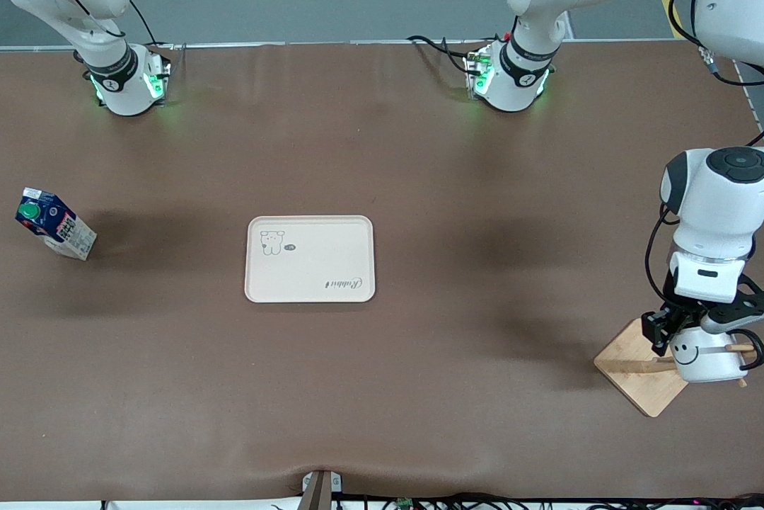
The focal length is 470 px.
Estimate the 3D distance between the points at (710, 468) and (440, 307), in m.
0.616
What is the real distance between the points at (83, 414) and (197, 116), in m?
0.796
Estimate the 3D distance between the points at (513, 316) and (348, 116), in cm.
66.0
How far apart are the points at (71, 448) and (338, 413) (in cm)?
57.0
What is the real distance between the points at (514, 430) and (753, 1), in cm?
80.1
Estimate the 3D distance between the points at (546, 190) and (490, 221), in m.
0.174
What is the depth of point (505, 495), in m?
0.942
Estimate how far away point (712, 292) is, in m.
0.629
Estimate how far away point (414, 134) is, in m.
1.248
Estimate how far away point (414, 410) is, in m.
1.000
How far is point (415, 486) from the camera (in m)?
0.940
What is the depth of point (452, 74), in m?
1.318
